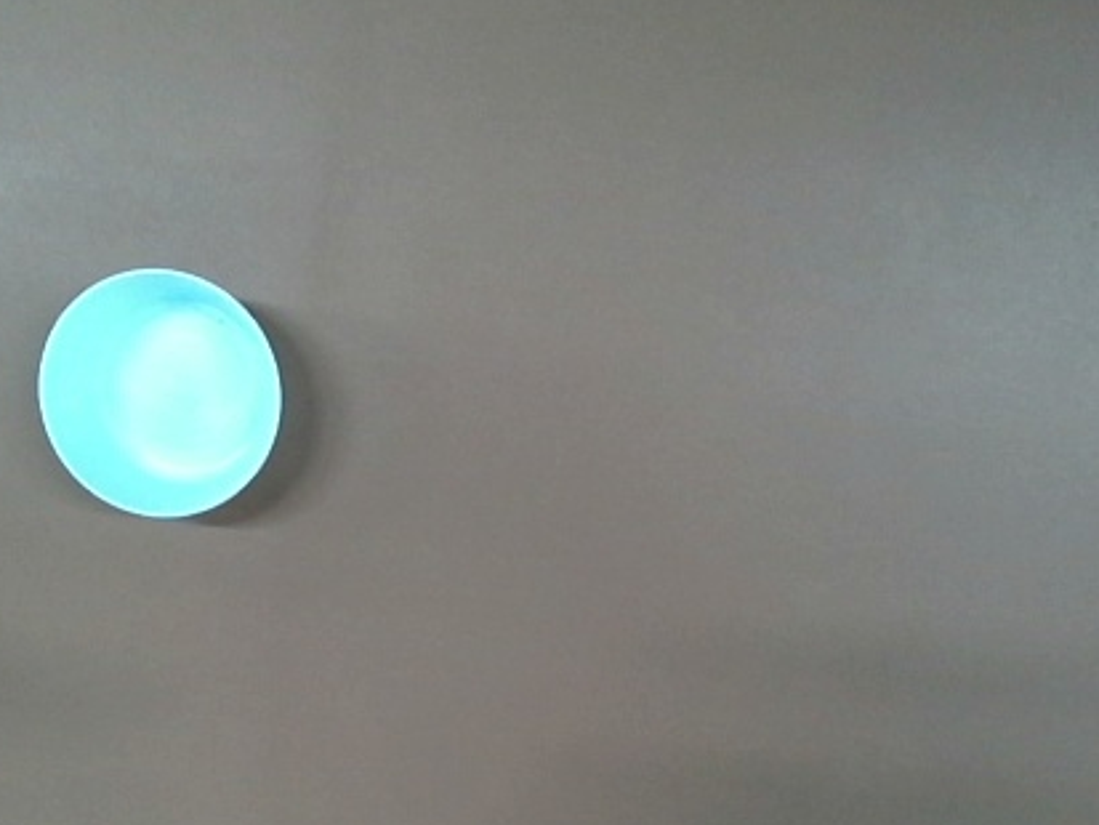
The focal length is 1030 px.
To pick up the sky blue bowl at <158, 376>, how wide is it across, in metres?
Just about 0.117 m.
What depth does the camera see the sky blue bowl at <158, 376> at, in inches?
Depth: 21.0 in.
